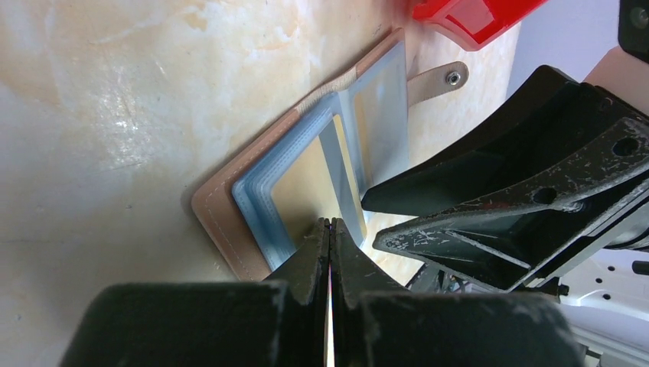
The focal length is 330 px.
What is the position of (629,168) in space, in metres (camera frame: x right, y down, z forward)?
(0.115, -0.006, 0.125)

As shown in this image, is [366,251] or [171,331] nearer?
[171,331]

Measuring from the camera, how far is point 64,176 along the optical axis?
0.08 metres

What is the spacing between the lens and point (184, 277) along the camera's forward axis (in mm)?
112

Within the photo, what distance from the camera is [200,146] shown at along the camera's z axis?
10.6cm

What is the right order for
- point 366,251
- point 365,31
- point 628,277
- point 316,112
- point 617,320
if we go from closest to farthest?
1. point 316,112
2. point 365,31
3. point 366,251
4. point 628,277
5. point 617,320

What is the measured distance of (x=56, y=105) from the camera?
0.239 feet

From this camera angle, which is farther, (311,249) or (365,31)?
(365,31)

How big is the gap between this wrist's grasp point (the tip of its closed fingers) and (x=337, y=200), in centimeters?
2.0

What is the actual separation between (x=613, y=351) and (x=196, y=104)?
97.0 centimetres

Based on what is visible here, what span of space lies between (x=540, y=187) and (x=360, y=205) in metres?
0.09

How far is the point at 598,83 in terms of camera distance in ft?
0.54

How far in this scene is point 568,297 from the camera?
1.394 feet

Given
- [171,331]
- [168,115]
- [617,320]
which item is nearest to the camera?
[171,331]

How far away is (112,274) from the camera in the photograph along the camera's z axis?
0.299ft

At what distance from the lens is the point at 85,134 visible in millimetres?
78

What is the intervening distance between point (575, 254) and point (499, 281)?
3.8 cm

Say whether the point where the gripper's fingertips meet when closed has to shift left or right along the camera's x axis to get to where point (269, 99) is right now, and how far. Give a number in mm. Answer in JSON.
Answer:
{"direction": "left", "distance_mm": 23}

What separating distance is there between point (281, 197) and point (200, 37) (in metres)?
0.06

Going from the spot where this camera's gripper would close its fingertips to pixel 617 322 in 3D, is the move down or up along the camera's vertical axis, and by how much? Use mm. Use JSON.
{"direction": "down", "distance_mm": 277}

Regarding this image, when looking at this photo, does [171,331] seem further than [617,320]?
No

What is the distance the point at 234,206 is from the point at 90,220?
0.140 ft

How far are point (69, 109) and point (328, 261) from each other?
0.08 metres

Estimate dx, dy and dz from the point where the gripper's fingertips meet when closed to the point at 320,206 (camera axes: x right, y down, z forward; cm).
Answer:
(-0.4, -0.9, 0.2)

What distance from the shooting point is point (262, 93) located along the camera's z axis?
12.3cm

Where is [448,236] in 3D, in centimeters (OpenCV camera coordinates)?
(5.9, 2.6, 16.4)

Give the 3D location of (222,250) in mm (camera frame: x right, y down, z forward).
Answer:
(-38, 24, 118)
